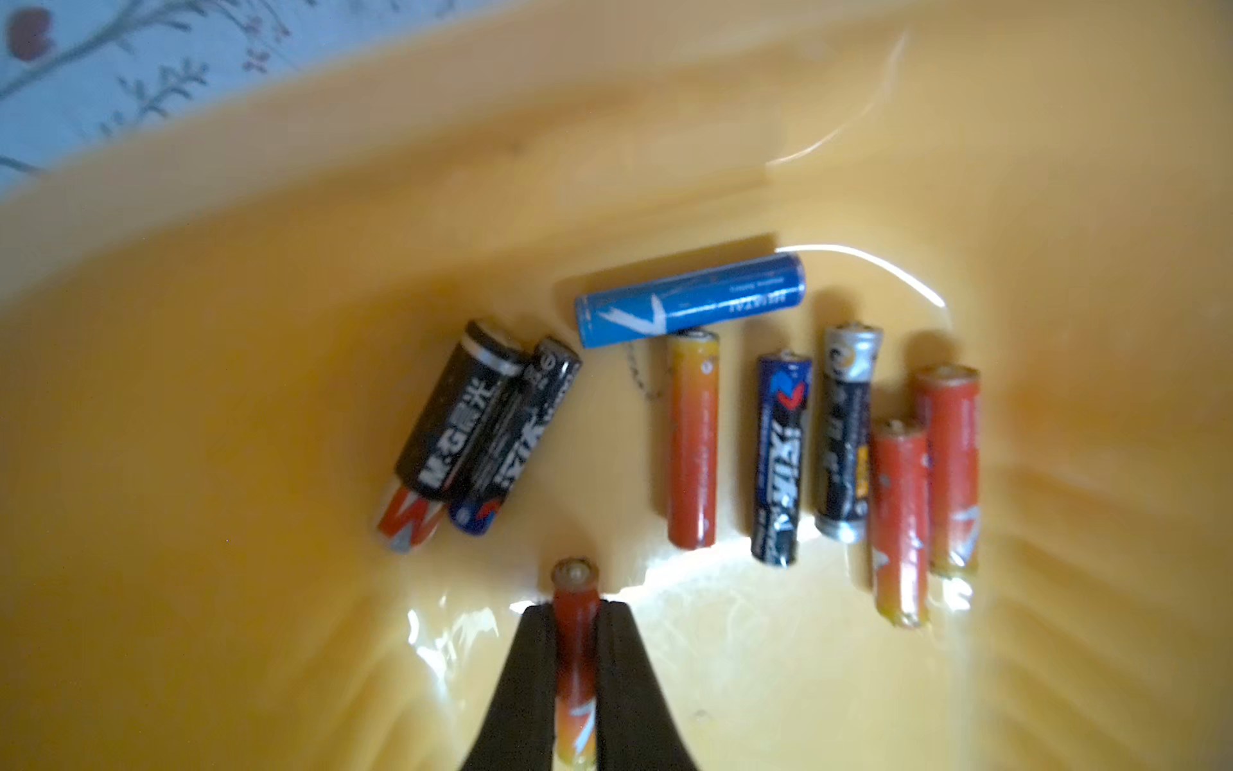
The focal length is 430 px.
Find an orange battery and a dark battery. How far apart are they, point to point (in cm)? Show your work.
Orange battery: at (695, 344), depth ≈ 8.0 cm
Dark battery: at (785, 371), depth ≈ 8.1 cm
Offset across the image ≈ 1.8 cm
Depth offset = 8.1 - 8.0 = 0.1 cm
Distance = √(offset across the image² + depth offset²) = √(1.8² + 0.1²) = 1.8 cm
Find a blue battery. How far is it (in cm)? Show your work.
Position in the image: (751, 287)
Edges: (578, 325), (805, 276)
Size in the image = √((805 - 578)² + (325 - 276)²) = 232 px
Actual size ≈ 4.1 cm
Distance = focal length × actual size / size in the image = 430 × 4.1 / 232 = 7.6 cm
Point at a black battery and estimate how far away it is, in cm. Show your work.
Position in the image: (854, 341)
Edges: (837, 540), (854, 323)
Size in the image = √((854 - 837)² + (540 - 323)²) = 218 px
Actual size ≈ 4.2 cm
Distance = focal length × actual size / size in the image = 430 × 4.2 / 218 = 8.3 cm
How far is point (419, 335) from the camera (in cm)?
8.7
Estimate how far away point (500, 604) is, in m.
0.100
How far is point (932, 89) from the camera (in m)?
0.074
